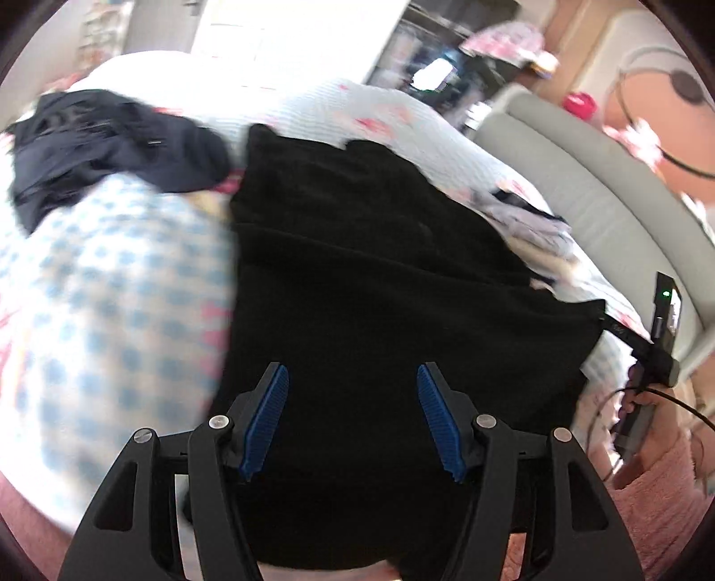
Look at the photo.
(1) How far from the camera would you say point (274, 193) is (centimetres)?
Solution: 29.7
(2) quick check: point (217, 171) or point (277, 329) closer to cam?
Solution: point (277, 329)
(3) Of the two, point (511, 218) and point (497, 330), which is closest to the camera?
Solution: point (497, 330)
